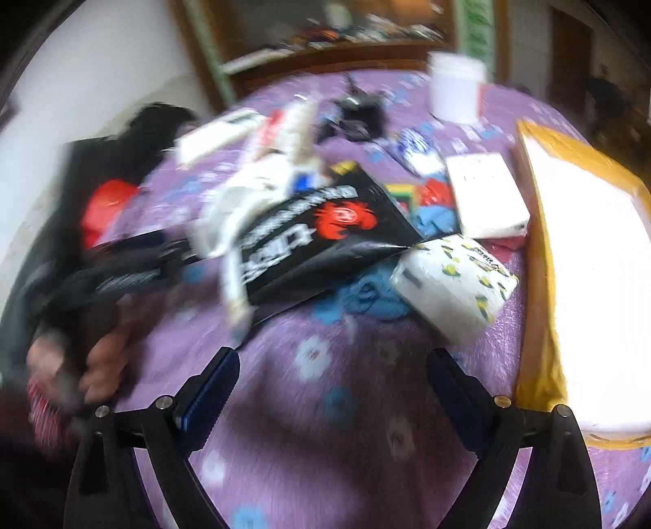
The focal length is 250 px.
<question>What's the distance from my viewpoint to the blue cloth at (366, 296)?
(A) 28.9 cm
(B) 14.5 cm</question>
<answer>(B)</answer>
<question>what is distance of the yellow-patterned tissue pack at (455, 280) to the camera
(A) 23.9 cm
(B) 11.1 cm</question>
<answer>(B)</answer>
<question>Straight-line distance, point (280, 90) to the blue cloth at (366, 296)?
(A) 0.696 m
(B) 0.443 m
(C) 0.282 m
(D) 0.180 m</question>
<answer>(A)</answer>
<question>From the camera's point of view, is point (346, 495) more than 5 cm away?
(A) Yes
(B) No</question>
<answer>(A)</answer>
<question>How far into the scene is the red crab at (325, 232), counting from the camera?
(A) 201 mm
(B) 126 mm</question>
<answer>(B)</answer>
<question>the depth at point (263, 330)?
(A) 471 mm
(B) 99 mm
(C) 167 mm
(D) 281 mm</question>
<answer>(C)</answer>
